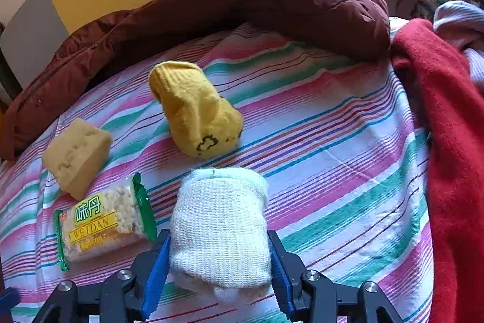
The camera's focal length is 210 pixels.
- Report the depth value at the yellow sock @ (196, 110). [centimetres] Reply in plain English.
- About 12.9 cm.
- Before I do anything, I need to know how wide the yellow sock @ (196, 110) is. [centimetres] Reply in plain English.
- I'd estimate 4.2 cm.
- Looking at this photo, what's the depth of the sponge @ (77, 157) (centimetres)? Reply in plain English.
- I'd say 16.4 cm.
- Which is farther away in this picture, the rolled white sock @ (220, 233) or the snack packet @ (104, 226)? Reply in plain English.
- It's the snack packet.
